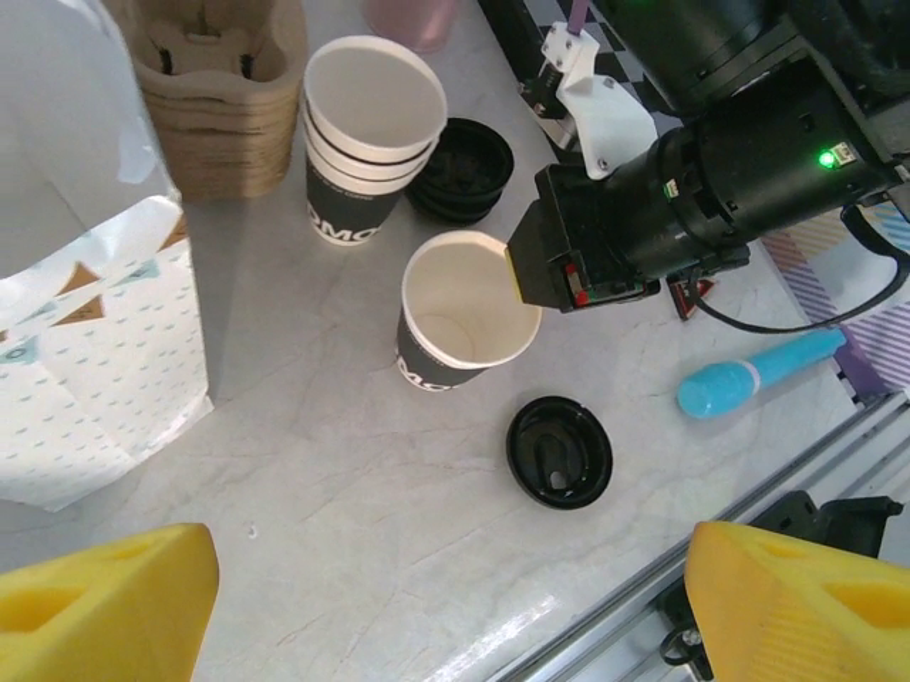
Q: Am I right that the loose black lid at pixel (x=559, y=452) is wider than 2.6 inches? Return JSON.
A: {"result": true}
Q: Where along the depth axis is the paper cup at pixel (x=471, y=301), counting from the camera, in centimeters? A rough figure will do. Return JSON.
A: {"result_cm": 37}
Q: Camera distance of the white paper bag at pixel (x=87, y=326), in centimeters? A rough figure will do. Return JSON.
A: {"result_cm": 18}
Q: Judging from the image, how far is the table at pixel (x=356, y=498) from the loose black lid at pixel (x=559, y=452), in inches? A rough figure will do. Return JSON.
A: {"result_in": 7}
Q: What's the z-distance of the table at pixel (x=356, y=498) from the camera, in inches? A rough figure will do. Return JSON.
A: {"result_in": 16}
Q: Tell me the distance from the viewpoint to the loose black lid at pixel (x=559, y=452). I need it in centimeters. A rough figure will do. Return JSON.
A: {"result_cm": 45}
